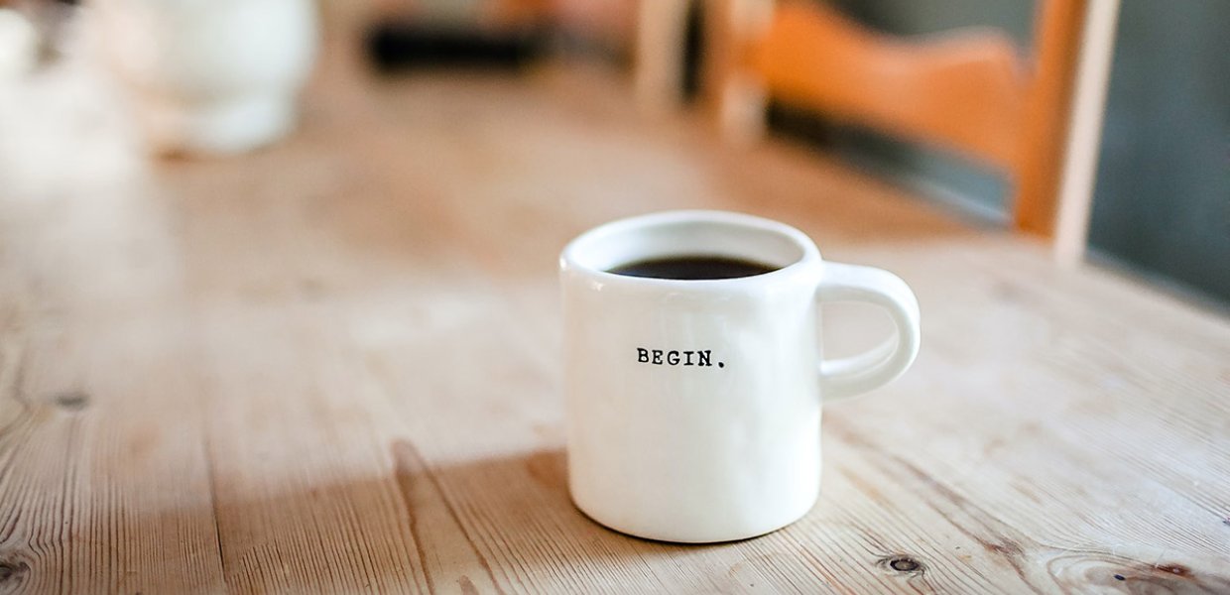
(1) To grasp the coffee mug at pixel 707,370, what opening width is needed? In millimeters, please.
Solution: 101 millimeters
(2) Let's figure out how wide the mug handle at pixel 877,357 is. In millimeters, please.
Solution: 35 millimeters
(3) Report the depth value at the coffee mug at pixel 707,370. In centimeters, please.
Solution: 51.7 centimeters
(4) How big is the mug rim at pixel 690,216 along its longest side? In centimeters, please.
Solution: 8.8 centimeters
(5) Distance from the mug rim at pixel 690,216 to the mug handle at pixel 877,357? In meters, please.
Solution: 0.083 meters
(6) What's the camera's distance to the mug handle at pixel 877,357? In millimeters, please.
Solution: 550 millimeters
